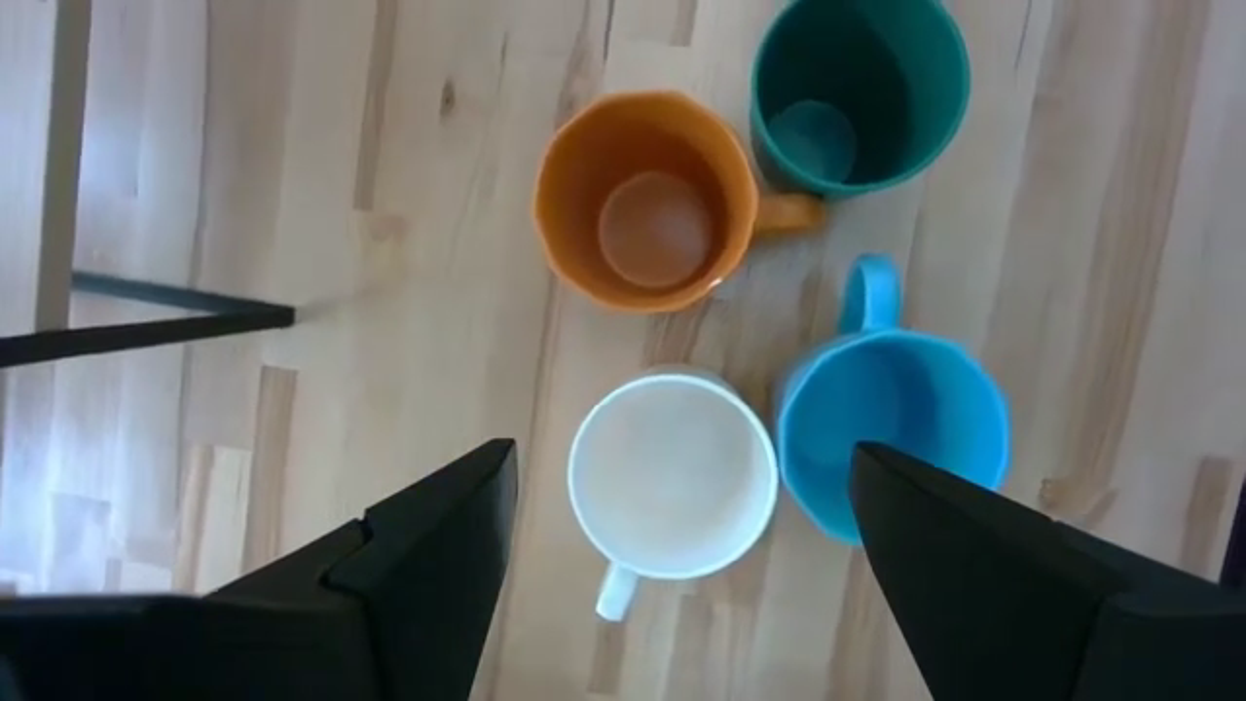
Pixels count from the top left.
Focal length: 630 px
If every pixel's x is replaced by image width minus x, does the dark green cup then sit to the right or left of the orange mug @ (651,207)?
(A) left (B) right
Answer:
(A) left
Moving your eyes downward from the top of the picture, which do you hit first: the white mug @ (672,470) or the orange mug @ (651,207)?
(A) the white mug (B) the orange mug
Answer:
(B) the orange mug
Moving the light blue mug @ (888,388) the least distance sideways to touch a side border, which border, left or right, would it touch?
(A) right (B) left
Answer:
(A) right
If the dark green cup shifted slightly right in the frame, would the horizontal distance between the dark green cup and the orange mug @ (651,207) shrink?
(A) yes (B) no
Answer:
(B) no
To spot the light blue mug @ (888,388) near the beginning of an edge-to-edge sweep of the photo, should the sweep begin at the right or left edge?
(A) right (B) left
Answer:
(A) right
